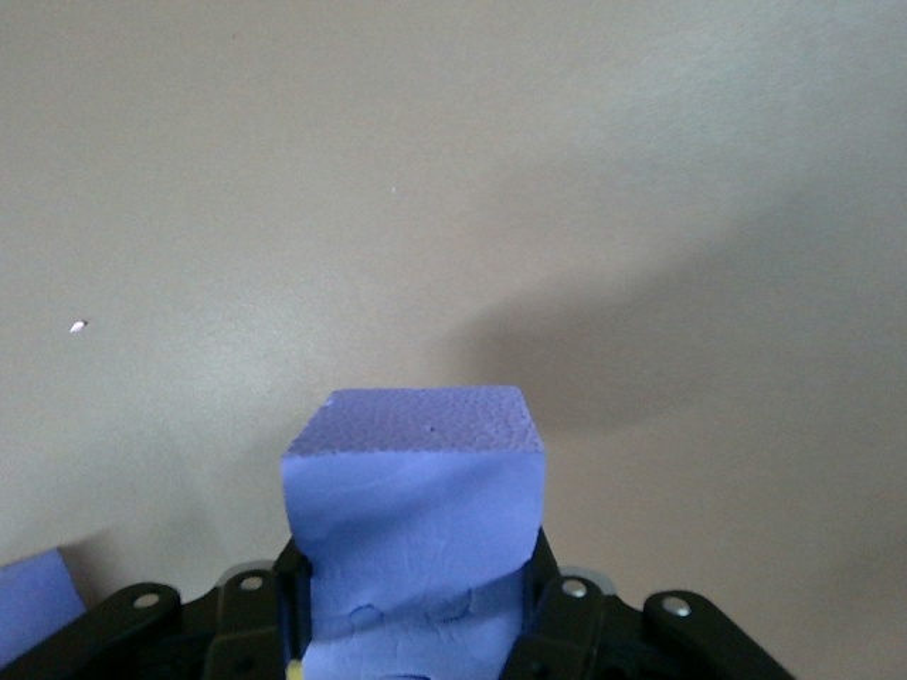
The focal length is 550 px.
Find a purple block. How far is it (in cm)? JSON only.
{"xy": [414, 488], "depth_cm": 12.5}
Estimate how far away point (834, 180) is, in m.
0.239
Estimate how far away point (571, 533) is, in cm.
26.9
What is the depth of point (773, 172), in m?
0.240
